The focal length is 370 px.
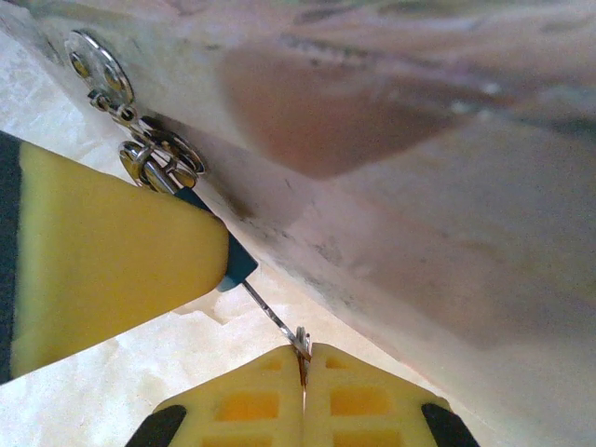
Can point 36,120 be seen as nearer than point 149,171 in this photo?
No

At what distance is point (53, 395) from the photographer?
7.52 inches

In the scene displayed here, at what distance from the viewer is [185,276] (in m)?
0.075

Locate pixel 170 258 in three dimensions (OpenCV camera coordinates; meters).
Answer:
(-0.025, 0.006, 0.072)

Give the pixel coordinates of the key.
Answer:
(271, 314)

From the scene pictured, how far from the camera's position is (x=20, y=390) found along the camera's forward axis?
0.664 feet

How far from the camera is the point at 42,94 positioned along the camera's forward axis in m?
0.385

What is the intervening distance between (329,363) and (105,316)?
0.046 metres

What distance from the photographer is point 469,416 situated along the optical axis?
0.113 metres

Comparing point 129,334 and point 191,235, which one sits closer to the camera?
point 191,235

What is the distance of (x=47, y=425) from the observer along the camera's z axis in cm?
18.4

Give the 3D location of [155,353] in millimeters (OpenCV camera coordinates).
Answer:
(-68, 61, 175)

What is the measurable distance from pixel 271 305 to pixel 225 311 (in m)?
0.024

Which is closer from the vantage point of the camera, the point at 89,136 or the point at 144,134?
the point at 144,134

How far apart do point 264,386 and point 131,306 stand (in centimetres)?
2.9

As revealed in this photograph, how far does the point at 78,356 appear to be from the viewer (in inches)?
7.69

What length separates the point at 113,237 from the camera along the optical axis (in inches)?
2.47

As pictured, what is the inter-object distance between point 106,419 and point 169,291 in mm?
141
